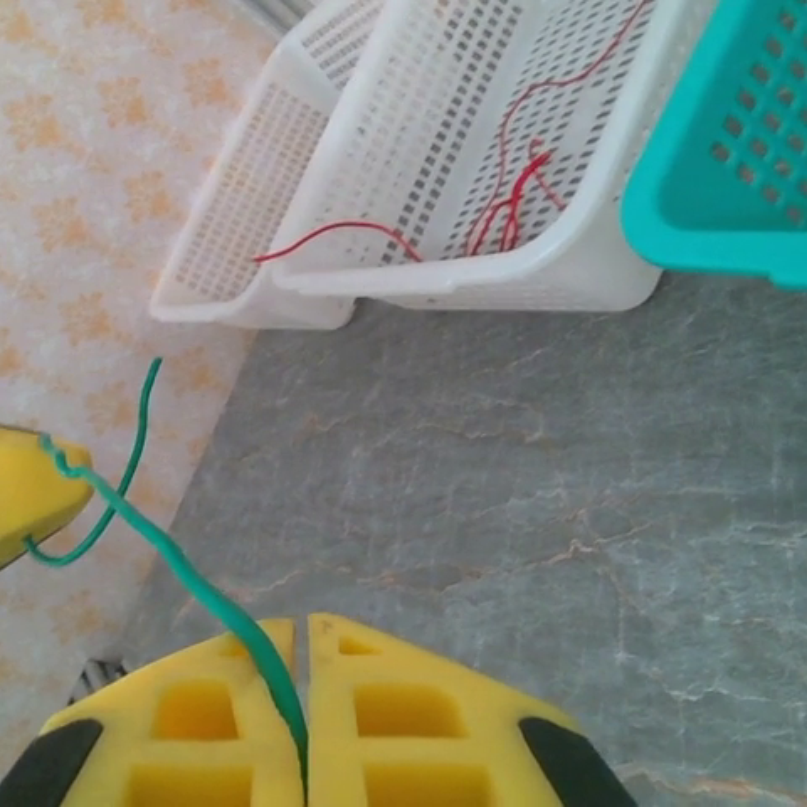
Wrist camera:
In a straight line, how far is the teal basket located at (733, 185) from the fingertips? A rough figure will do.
23cm.
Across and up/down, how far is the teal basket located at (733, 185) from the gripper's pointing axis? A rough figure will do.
15cm to the right and 4cm up.
